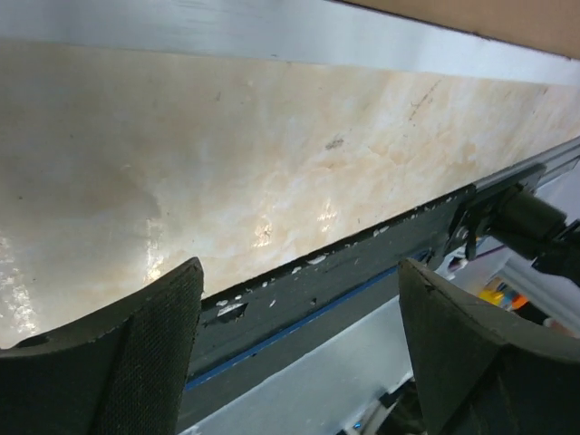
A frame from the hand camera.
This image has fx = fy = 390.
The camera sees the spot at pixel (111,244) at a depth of 14.5 cm.
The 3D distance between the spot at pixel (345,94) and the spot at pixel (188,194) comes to 8.2 cm.
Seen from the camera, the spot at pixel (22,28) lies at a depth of 9.1 cm.
